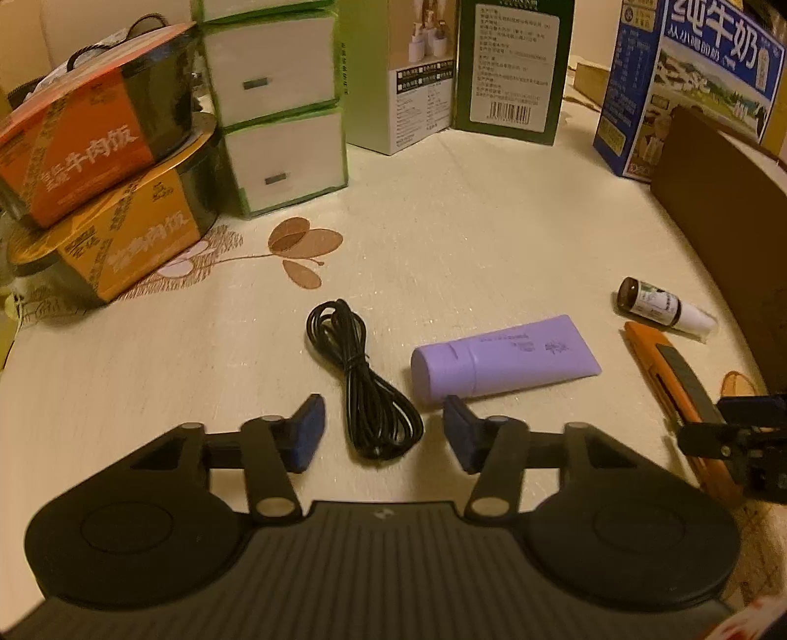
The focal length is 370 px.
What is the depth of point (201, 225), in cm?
26.8
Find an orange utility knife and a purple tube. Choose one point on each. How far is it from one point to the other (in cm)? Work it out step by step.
Orange utility knife: pixel (681, 394), depth ≈ 15.1 cm
Purple tube: pixel (547, 352), depth ≈ 18.0 cm
Difference in the image plane ≈ 8.4 cm
Depth difference = 18.0 - 15.1 = 2.9 cm
Straight-line distance = √(difference in the image plane² + depth difference²) = √(8.4² + 2.9²) = 8.9 cm
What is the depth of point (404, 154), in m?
0.354
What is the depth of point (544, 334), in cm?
18.9
